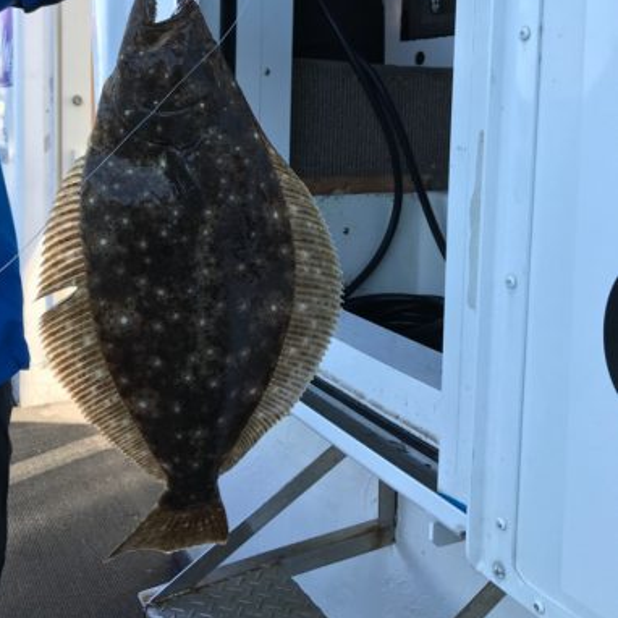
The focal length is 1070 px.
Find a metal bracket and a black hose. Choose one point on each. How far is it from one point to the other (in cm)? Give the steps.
Metal bracket: pixel (285, 554), depth ≈ 136.5 cm
Black hose: pixel (387, 135), depth ≈ 169.4 cm
Gap in the image plane ≈ 57.5 cm
Depth gap = 169.4 - 136.5 = 32.9 cm
Distance = sqrt(gap in the image plane^2 + depth gap^2) = sqrt(57.5^2 + 32.9^2) = 66.2 cm
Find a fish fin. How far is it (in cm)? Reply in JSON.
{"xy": [303, 316], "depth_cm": 91.5}
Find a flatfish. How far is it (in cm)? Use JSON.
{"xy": [185, 274], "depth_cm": 87.9}
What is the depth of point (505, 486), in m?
0.878
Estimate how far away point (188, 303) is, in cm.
88.4
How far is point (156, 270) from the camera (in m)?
0.882
